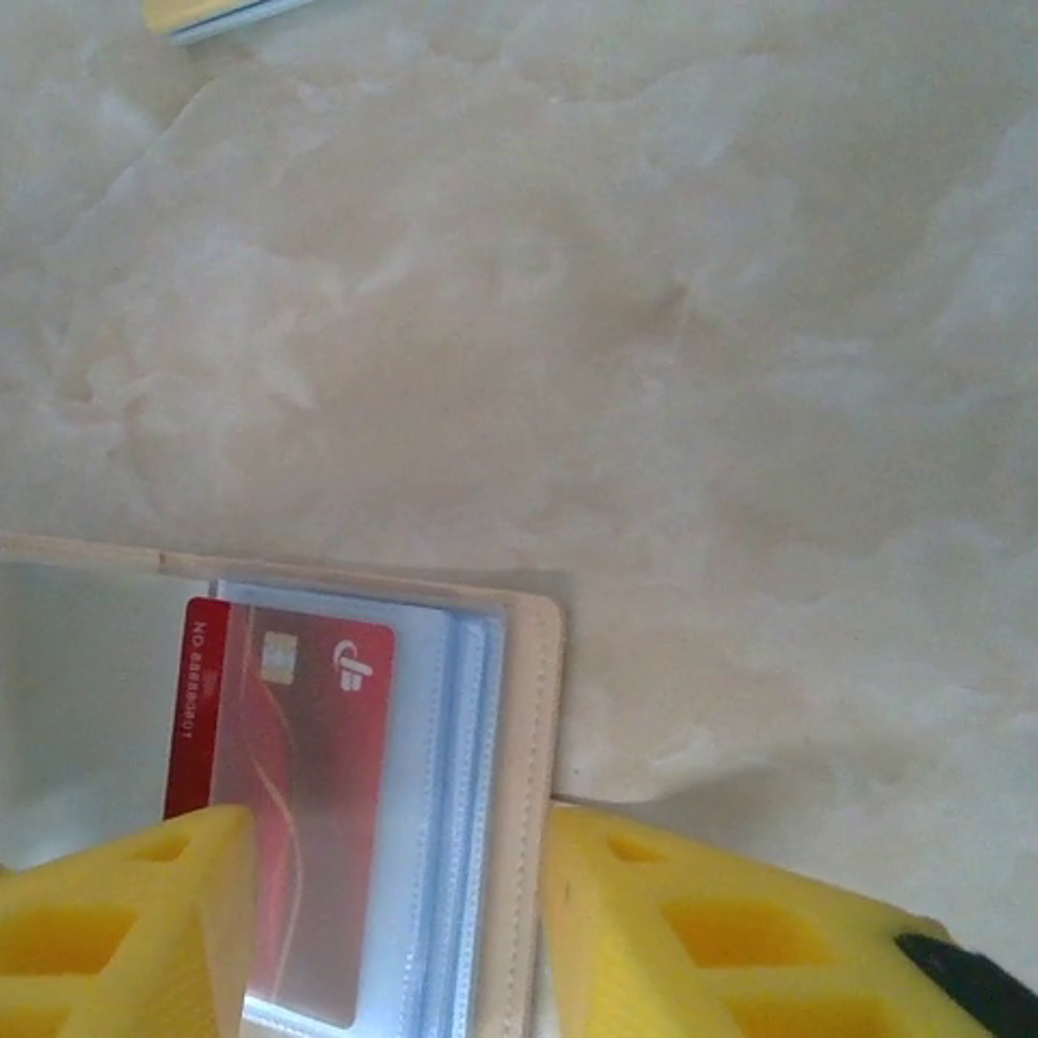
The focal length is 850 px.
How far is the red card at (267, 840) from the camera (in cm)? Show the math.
Real size ≈ 8.4 cm
Opposite edges: (251, 988), (293, 612)
Size in the image = √((293 − 251)² + (988 − 612)²) = 378 px
Distance = focal length × real size / size in the image = 850 × 8.4 / 378 = 18.9 cm
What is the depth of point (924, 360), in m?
0.152
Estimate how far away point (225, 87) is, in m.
0.218
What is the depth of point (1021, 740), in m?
0.143
